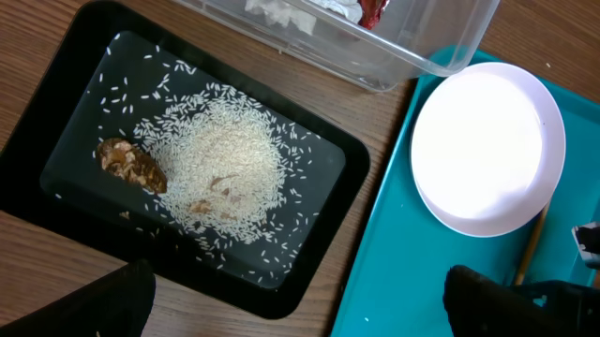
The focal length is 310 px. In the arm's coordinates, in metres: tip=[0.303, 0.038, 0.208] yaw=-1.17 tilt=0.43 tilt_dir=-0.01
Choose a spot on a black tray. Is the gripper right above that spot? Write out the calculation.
Black tray: pixel (47, 158)
Where the gripper would land: (261, 189)
Gap right in the picture ≈ -0.189 m
Gap up in the picture ≈ 0.029 m
Picture right, in the arm's axes = (cos(yaw), sin(yaw)) = (cos(-1.17), sin(-1.17)) = (0.390, -0.921)
Picture up, in the arm's axes = (-sin(yaw), cos(yaw)) = (0.921, 0.390)
Move = gap right × picture right + gap up × picture up = -0.189 × (0.390, -0.921) + 0.029 × (0.921, 0.390) = (-0.047, 0.185) m
Goal = tip + move = (0.303, 0.038) + (-0.047, 0.185) = (0.256, 0.223) m
Length of the move = √((-0.047)² + 0.185²) = 0.191 m
Lined up (within 0.02 m)? 0.191 ≥ 0.02, so no
